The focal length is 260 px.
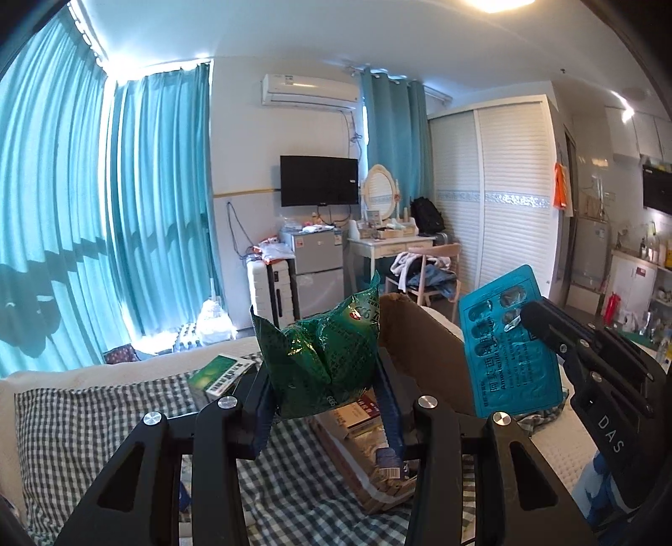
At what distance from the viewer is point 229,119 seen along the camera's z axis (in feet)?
5.479

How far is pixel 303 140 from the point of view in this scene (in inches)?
76.92

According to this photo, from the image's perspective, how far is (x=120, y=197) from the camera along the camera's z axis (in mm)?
1495

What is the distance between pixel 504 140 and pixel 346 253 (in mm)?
1856

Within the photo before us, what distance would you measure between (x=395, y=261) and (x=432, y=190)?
1247mm

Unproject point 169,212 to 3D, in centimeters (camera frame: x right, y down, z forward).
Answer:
(-125.4, -61.1, 174.7)

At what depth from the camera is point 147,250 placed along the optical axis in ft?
5.713

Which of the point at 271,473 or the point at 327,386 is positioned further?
the point at 271,473

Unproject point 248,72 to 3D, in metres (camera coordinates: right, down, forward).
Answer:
(-0.657, -1.860, 1.575)

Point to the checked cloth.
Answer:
(93, 424)

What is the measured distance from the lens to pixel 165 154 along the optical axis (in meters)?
1.584

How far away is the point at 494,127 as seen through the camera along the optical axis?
164.1 cm

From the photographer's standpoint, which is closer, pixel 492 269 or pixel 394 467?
pixel 394 467

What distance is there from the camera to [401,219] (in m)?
2.469

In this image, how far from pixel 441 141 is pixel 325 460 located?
295.0 centimetres

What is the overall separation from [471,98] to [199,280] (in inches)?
143.53

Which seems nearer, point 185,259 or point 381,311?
point 381,311

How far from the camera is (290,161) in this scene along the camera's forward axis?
1898mm
